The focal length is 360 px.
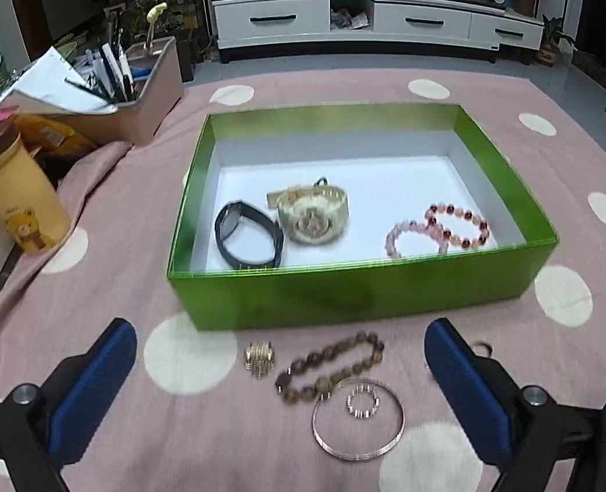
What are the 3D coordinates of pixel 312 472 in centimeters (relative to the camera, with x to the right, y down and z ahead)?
(0.8, 14.3, 19.2)

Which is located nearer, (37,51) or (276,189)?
(276,189)

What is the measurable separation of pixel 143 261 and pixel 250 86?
1.186 feet

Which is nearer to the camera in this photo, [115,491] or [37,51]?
[115,491]

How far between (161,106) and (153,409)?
0.41 meters

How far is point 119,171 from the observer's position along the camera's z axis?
0.40 metres

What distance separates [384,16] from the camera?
61.71 inches

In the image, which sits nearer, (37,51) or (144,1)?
(144,1)

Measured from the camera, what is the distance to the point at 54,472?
0.142 feet

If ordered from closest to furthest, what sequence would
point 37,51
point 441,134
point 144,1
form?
1. point 441,134
2. point 144,1
3. point 37,51

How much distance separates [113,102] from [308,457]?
17.46 inches

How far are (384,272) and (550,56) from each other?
2.70m

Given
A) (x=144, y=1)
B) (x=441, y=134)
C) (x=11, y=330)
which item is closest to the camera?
(x=11, y=330)

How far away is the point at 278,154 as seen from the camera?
37.8cm

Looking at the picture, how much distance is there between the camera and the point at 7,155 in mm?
235

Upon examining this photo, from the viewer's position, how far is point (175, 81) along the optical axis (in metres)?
0.49

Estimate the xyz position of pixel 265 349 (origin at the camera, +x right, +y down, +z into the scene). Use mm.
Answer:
(-25, 72, 238)

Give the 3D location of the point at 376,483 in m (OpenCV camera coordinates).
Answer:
(0.048, 0.151, 0.185)

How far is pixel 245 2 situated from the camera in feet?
4.77

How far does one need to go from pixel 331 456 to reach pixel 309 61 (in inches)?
73.28

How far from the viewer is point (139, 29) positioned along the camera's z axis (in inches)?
60.23

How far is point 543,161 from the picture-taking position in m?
0.40
